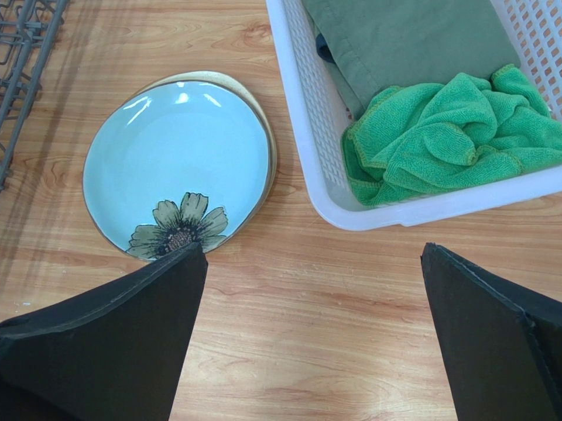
If the camera pans right, does the bright green cloth seen at (458, 135) leave the frame later or earlier than whatever is at the centre right now? later
With x growing to the right, is centre_x minus the bright green cloth seen at (458, 135)'s x less than zero? yes
